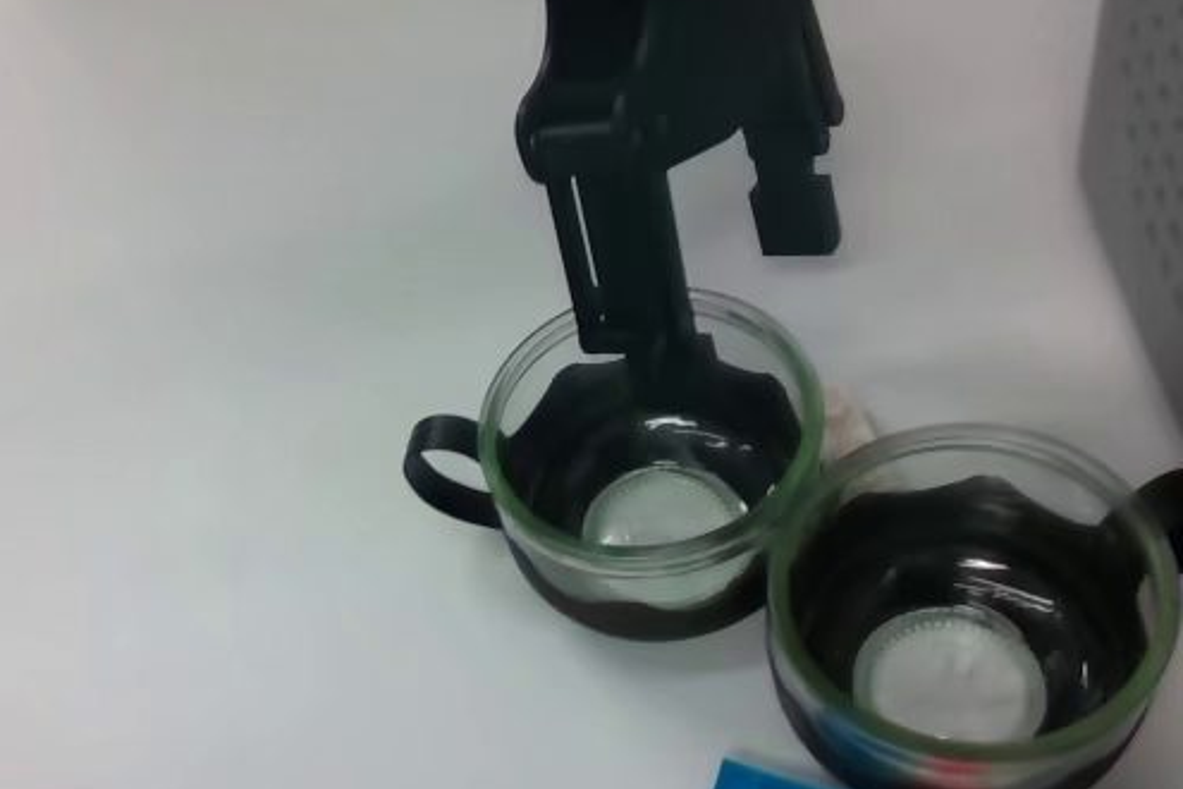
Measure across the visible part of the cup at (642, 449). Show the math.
True size ≈ 8.1 cm
Opposite edges: (532, 585), (756, 311)
Size in the image = √((756 − 532)² + (585 − 311)²) = 354 px
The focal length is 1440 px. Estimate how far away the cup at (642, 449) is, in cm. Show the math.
Distance = focal length × true size ÷ size in the image = 1440 × 8.1 ÷ 354 = 32.9 cm
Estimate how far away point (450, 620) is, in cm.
35.7
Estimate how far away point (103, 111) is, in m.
0.497
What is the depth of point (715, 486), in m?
0.360
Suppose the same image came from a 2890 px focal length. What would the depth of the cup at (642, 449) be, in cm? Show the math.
Distance = focal length × true size ÷ size in the image = 2890 × 8.1 ÷ 354 = 66.1 cm
